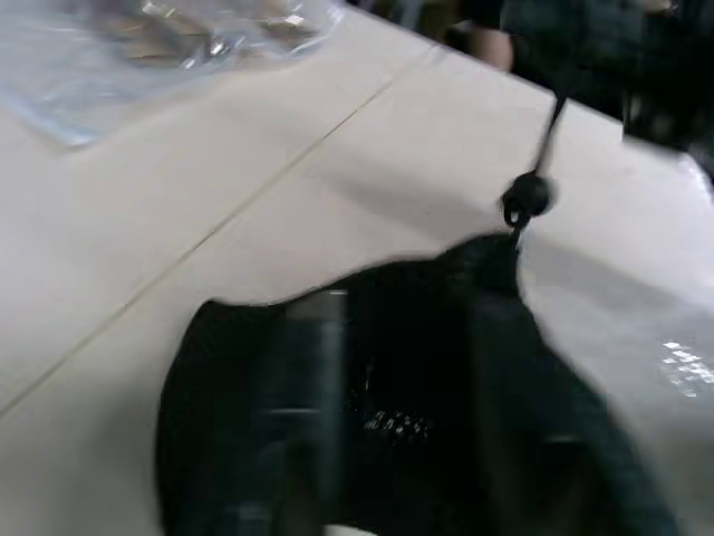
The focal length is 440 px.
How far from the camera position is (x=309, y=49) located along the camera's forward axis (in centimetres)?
47.2

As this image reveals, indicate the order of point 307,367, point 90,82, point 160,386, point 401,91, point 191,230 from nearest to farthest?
point 307,367
point 160,386
point 191,230
point 90,82
point 401,91

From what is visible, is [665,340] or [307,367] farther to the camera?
[665,340]

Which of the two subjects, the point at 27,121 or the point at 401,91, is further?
the point at 401,91

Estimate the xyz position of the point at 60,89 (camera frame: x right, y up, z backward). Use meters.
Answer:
(-0.210, 0.127, -0.308)

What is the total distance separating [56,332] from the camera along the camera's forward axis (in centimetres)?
19.5

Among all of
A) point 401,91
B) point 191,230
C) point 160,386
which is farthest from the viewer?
point 401,91

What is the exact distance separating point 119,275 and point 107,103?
0.164m

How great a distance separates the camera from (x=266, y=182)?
305 millimetres

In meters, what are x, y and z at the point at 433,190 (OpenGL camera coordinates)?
(0.060, 0.062, -0.349)

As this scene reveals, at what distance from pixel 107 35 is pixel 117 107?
0.097 m

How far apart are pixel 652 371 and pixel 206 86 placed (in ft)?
1.286

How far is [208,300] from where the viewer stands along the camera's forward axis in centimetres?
22.4

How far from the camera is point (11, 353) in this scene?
0.184m

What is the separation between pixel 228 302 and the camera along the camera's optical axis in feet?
0.749

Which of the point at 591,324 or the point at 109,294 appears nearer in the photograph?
the point at 109,294

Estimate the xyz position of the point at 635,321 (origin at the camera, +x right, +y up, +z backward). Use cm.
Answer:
(19.4, -3.7, -30.4)

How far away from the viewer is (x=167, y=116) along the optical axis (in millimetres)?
326

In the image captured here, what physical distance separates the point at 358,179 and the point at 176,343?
0.608ft

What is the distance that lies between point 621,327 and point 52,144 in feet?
1.278

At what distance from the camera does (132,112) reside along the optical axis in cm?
31.7

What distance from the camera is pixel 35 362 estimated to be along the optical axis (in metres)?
0.184

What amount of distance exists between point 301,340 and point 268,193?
238 millimetres
